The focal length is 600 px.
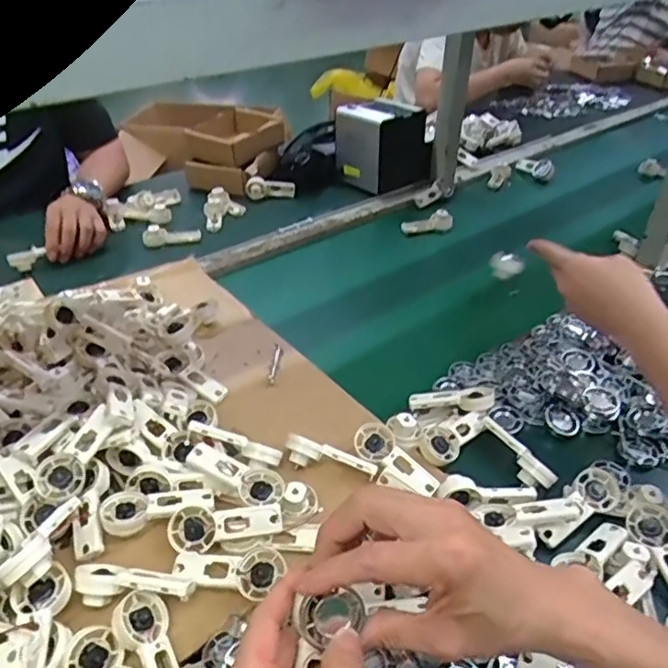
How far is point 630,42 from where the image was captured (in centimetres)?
159.0

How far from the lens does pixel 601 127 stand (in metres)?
1.417

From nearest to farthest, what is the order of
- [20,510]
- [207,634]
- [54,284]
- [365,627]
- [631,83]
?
[365,627] → [207,634] → [20,510] → [54,284] → [631,83]

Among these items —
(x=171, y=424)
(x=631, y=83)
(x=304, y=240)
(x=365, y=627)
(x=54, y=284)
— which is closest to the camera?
(x=365, y=627)

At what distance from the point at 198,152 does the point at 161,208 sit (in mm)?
166

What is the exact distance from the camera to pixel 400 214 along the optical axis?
43.97 inches

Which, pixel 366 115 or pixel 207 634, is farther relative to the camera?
pixel 366 115

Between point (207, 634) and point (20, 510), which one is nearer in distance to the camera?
point (207, 634)

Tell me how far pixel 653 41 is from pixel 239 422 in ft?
4.873

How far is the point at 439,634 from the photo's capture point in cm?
35.0

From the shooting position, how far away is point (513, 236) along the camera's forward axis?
1220 millimetres

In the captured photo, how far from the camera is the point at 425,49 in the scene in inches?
56.73

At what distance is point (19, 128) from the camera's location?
1110 mm

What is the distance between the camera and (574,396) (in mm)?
675

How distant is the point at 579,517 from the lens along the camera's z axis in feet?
1.783

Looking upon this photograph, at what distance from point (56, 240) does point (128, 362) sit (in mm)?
377

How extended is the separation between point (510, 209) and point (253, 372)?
0.749 m

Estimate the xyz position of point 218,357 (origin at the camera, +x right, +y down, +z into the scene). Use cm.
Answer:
(-14.2, 2.9, 73.6)

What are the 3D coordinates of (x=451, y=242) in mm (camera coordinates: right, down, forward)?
(215, -166, 1083)

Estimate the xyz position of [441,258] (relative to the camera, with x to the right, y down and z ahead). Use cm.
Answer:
(20.4, -14.3, 112.4)

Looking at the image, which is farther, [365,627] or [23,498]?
[23,498]

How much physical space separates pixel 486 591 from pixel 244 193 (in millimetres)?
937

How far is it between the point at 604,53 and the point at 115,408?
5.885ft
